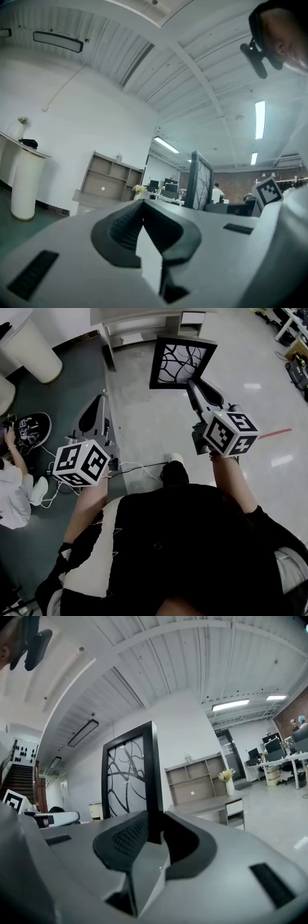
How far away does pixel column 163, row 103 sit from the point where this was shot in m? Roughly is fine.

approximately 2.1 metres

Looking at this photo, is the shelf at column 107, row 180 or pixel column 134, row 210 farther from where the picture was taken?

the shelf at column 107, row 180

Could you check if pixel column 101, row 127 is closer to the camera than 0.62 metres? Yes or no?

no

Pixel column 134, row 210 to the shelf at column 107, row 180, how far in m? Roughly is fine.

approximately 1.4 metres

